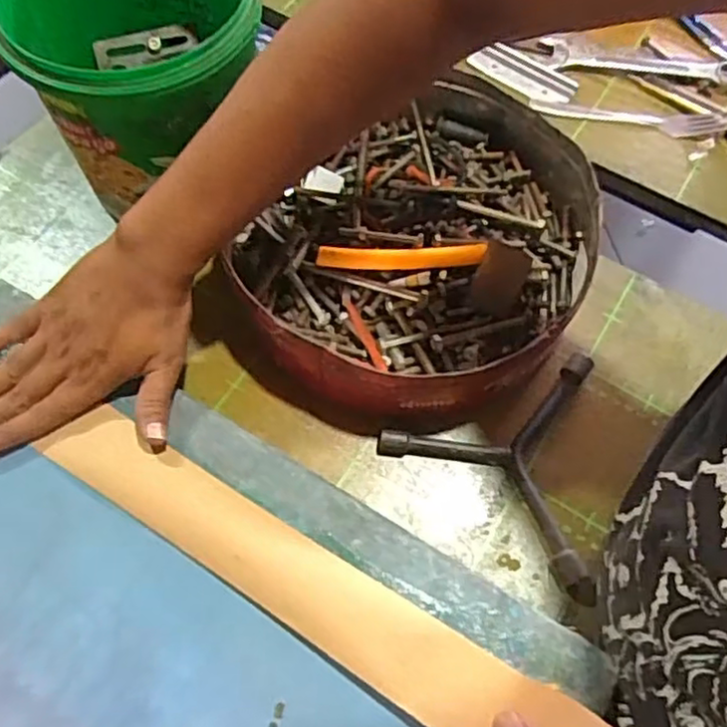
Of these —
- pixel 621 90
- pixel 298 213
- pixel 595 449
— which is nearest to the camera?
pixel 595 449

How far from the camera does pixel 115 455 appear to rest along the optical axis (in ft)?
1.39

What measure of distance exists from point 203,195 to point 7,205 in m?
0.25

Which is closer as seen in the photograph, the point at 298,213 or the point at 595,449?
the point at 595,449

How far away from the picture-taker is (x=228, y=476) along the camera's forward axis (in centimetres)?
42.0

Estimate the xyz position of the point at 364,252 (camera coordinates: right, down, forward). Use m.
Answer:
(0.001, -0.079, 0.483)

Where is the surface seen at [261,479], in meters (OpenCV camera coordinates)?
(-0.063, 0.072, 0.420)

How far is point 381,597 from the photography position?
0.38 metres

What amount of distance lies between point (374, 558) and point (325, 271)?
0.21 metres

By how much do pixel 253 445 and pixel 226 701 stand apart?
0.15 meters

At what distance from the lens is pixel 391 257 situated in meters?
0.48

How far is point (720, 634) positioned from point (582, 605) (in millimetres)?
143

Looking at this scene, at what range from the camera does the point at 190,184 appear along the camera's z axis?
383mm

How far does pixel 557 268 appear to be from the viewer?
516 millimetres

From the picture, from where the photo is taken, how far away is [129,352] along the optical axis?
0.42 metres

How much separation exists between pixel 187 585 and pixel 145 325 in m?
0.16

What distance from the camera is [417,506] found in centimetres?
45.0

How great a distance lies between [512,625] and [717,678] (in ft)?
0.41

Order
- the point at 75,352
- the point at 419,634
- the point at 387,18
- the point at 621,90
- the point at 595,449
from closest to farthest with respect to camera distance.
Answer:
the point at 387,18 < the point at 419,634 < the point at 75,352 < the point at 595,449 < the point at 621,90

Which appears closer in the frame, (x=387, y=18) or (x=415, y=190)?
(x=387, y=18)

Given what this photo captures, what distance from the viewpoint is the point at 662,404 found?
48.3 cm

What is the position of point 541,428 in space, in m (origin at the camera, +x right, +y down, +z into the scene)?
(0.125, 0.046, 0.474)

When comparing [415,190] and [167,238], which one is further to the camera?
[415,190]
